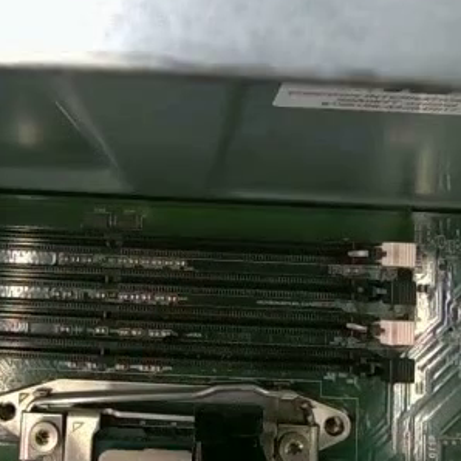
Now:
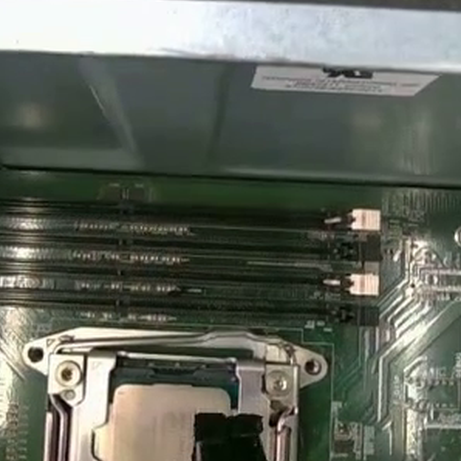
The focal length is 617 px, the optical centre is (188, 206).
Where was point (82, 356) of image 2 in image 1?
[61, 414]
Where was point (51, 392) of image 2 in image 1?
[24, 457]
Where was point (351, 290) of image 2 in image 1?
[382, 338]
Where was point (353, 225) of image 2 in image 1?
[383, 260]
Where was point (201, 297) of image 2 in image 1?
[202, 344]
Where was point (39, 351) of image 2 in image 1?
[10, 408]
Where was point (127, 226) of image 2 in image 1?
[114, 259]
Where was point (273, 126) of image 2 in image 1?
[294, 150]
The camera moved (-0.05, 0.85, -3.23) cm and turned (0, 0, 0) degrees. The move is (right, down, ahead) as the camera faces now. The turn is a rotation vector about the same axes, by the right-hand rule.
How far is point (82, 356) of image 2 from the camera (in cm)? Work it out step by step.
Same point in image 1: (61, 414)
Lens distortion: small
Without the rotation = (61, 414) rotated by (0, 0, 0) degrees = (61, 414)
Parallax in y = 414 - 356 = 58 px
Pixels from centre = 414 - 206 = 208 px
Depth = (focal length * move down - pixels from centre * move ahead) / parallax = (617 * 0.85 - 208 * (-3.23)) / 58 = (524.45 - (-671.84)) / 58 = 1196.29 / 58 = 20.6 cm
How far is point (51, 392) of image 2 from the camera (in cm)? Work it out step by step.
Same point in image 1: (24, 457)
Lens distortion: small
Without the rotation = (24, 457) rotated by (0, 0, 0) degrees = (24, 457)
Parallax in y = 457 - 392 = 65 px
Pixels from centre = 457 - 206 = 251 px
Depth = (focal length * move down - pixels from centre * move ahead) / parallax = (617 * 0.85 - 251 * (-3.23)) / 65 = (524.45 - (-810.73)) / 65 = 1335.18 / 65 = 20.5 cm
